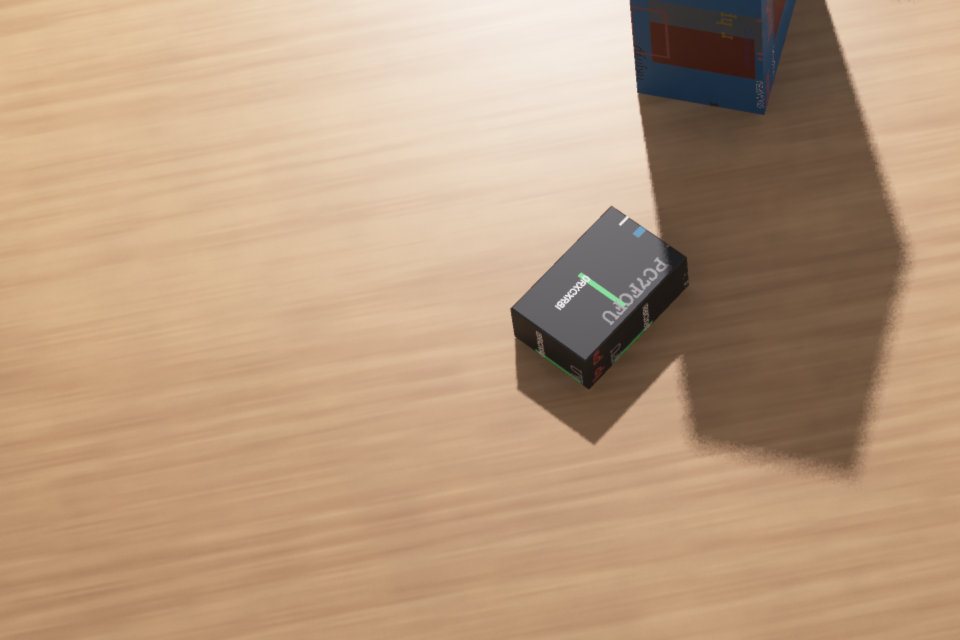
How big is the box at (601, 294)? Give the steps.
Actual size ≈ 7.6 cm
Endpoints: (543, 356), (656, 237)
Size in the image = √((656 - 543)² + (356 - 237)²) = 164 px
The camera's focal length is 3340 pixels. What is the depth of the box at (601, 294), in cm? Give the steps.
Depth = focal length × actual size / size in the image = 3340 × 7.6 / 164 = 154.8 cm
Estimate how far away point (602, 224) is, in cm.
155.6
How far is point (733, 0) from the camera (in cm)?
153.6
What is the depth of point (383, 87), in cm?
163.9
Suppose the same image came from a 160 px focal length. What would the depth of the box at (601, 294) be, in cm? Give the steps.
Depth = focal length × actual size / size in the image = 160 × 7.6 / 164 = 7.4 cm
